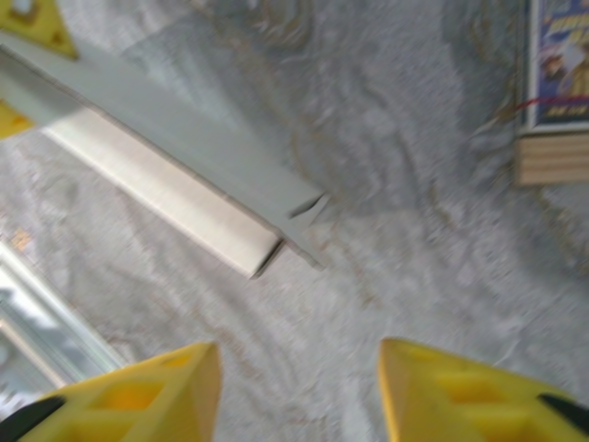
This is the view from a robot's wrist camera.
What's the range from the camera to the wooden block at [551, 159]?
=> 22.3 centimeters
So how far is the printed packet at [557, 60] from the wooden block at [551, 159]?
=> 5.9 centimeters
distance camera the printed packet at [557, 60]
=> 21.4 centimeters
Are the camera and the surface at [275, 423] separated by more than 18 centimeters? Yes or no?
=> yes
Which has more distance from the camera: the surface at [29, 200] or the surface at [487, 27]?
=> the surface at [29, 200]
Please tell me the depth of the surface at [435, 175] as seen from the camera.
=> 25.0 centimeters
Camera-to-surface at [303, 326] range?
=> 27.7 centimeters
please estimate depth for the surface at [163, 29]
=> 27.0 centimeters
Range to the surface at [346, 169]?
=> 25.9 centimeters
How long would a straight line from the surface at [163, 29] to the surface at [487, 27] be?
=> 23.0 centimeters
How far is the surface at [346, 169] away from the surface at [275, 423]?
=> 21.0 centimeters
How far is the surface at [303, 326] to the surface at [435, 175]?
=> 14.8 centimeters
